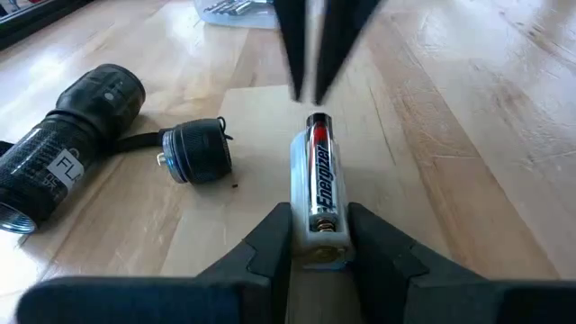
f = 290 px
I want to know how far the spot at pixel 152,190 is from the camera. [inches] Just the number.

5.2

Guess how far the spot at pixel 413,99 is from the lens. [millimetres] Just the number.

161

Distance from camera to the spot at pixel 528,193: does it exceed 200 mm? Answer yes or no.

no

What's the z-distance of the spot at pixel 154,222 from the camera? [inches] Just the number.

4.6

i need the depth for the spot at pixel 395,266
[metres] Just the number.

0.063

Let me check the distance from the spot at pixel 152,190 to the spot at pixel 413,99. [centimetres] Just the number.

14.2

